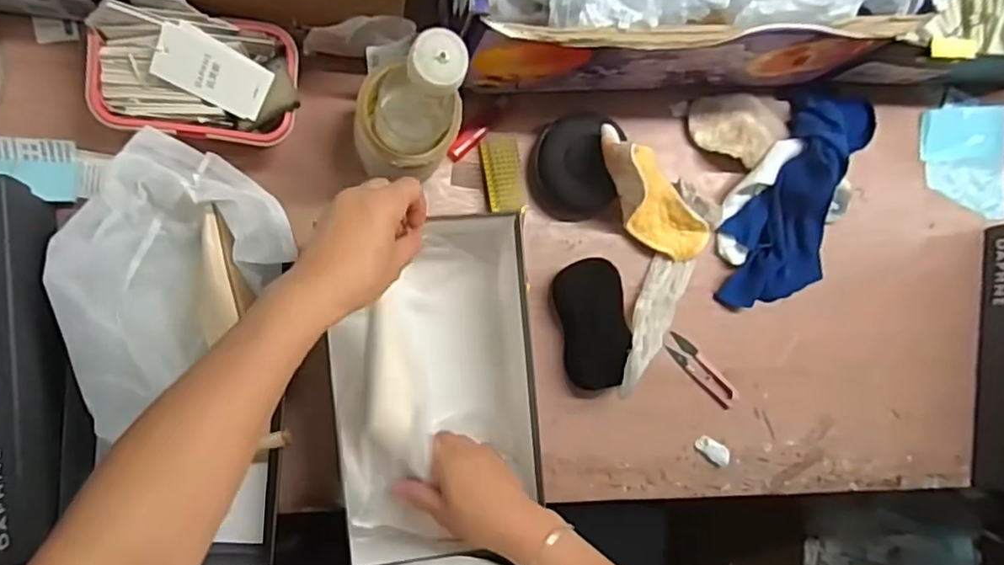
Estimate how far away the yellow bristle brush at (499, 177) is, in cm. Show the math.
Edges: (496, 133), (508, 213)
Actual size across the view ≈ 7.8 cm
Size in the image = √((508 - 496)² + (213 - 133)²) = 81 px
Focal length ≈ 620 px
Distance from the camera = focal length × actual size / size in the image = 620 × 7.8 / 81 = 59.7 cm
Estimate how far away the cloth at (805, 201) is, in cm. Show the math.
Edges: (827, 92), (749, 308)
Actual size across the view ≈ 23.6 cm
Size in the image = √((827 - 749)² + (308 - 92)²) = 230 px
Distance from the camera = focal length × actual size / size in the image = 620 × 23.6 / 230 = 63.6 cm
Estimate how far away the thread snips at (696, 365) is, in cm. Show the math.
Edges: (666, 335), (732, 403)
Actual size across the view ≈ 10.0 cm
Size in the image = √((732 - 666)² + (403 - 335)²) = 95 px
Distance from the camera = focal length × actual size / size in the image = 620 × 10.0 / 95 = 65.3 cm
